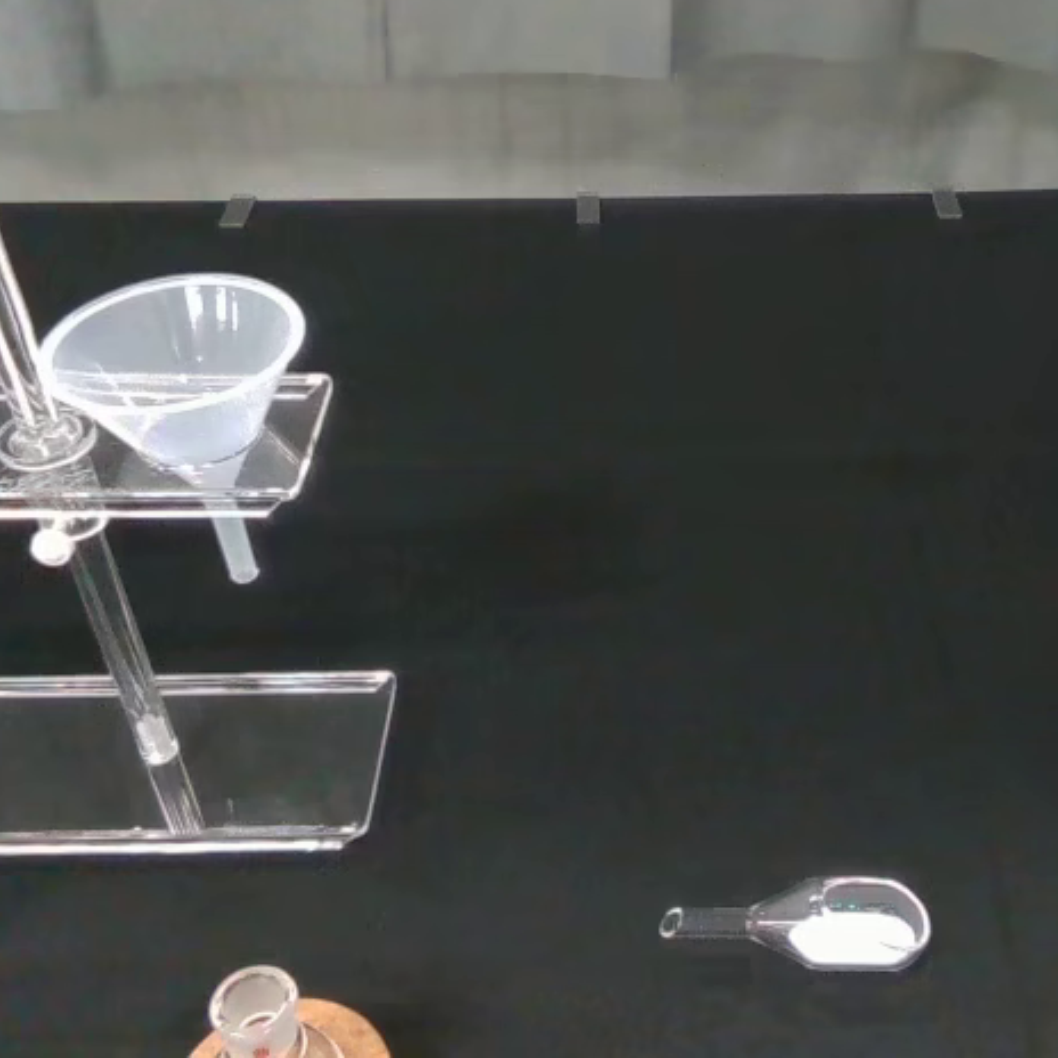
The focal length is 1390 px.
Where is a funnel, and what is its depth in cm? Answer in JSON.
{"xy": [178, 370], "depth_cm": 51.6}
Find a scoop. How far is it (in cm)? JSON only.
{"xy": [826, 924], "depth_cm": 56.0}
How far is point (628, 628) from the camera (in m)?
0.70
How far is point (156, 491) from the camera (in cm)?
49.2
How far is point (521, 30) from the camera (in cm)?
120.0
